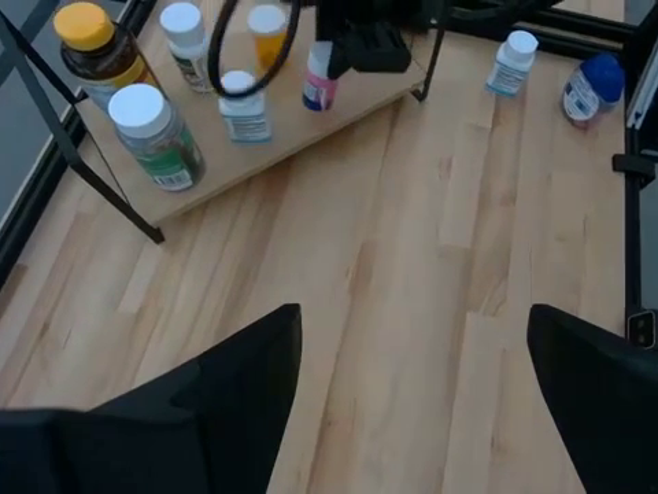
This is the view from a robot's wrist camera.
planar end effector move to the cap at 139,109: 23.6 cm left, 4.0 cm up
the white-capped bottle at 243,111 left/right of gripper: left
depth reading for the cap at 139,109: 40.8 cm
gripper approach offset of the white-capped bottle at 243,111: 40.5 cm
up-down alignment to the white-capped bottle at 243,111, tool frame: 3.4 cm up
